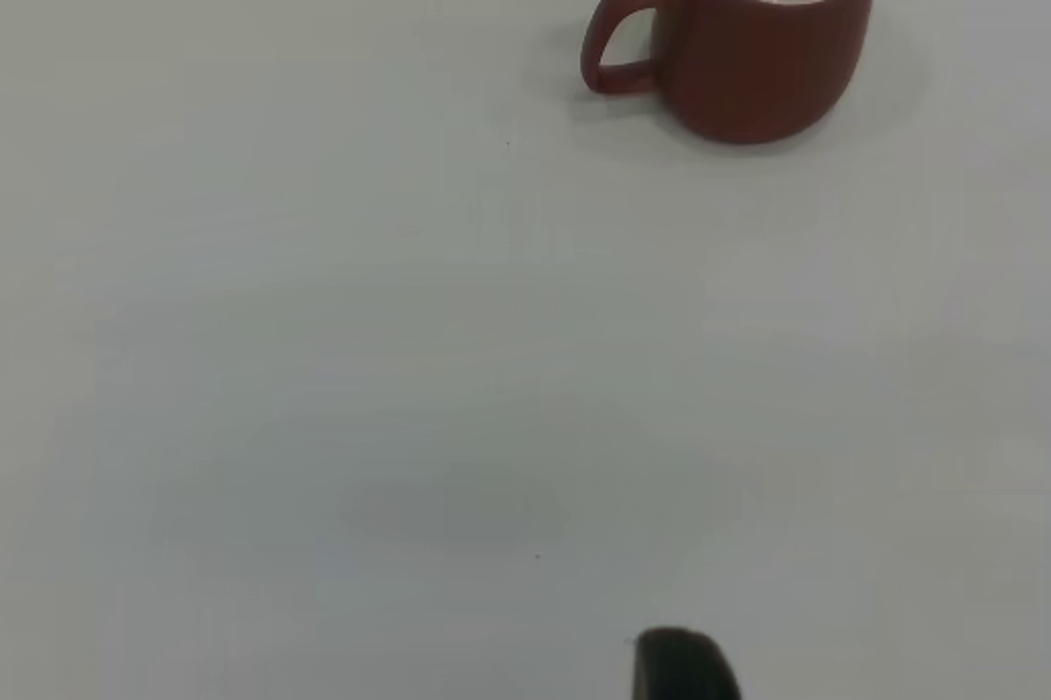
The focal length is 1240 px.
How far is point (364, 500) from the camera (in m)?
0.502
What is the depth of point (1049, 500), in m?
0.495
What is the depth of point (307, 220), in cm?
56.0
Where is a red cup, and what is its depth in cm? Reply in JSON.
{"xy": [761, 11], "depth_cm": 49.1}
